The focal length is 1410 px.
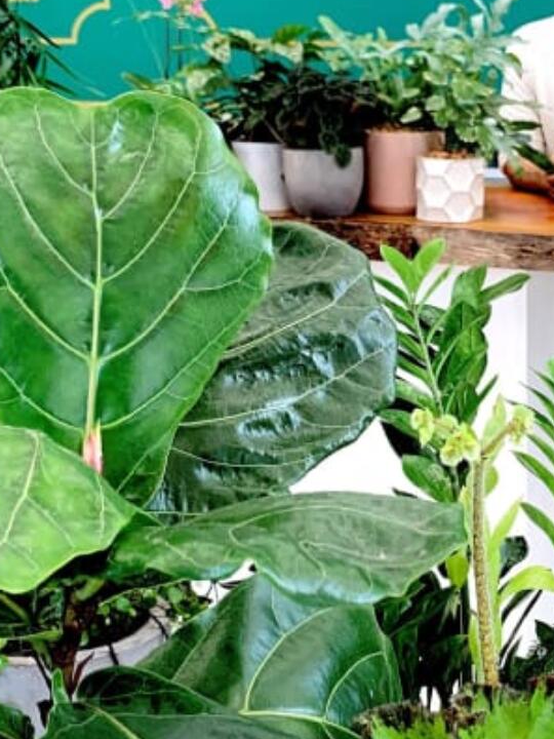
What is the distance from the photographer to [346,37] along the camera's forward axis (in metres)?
2.68

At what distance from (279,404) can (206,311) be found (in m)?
0.06

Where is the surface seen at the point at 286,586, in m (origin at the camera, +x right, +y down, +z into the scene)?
(0.00, 0.05, 0.32)

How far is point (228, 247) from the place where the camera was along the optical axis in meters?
0.40

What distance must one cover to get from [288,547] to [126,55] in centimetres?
470

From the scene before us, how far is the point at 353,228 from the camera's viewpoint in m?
2.55

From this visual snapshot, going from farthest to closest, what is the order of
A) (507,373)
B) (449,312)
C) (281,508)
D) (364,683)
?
(507,373) → (449,312) → (364,683) → (281,508)

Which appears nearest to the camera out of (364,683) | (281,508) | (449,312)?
(281,508)

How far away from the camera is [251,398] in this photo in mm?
456

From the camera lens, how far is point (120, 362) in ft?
1.35

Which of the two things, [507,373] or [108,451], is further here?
[507,373]

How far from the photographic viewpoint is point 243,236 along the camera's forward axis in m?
0.40

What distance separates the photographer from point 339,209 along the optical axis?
8.50 ft

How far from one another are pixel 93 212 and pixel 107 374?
0.15 feet

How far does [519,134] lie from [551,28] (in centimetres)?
142

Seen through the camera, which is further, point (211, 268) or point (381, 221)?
point (381, 221)

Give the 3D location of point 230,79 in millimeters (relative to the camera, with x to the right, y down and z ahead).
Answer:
(-90, -555, 2686)

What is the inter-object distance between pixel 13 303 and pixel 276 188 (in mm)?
2279

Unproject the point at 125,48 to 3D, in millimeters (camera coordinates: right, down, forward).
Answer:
(-522, -1105, 4850)

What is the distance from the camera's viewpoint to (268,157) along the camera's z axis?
2.60m

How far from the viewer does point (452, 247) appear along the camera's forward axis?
259 centimetres

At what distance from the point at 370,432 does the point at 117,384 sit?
4.62 feet

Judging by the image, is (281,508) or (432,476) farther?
(432,476)
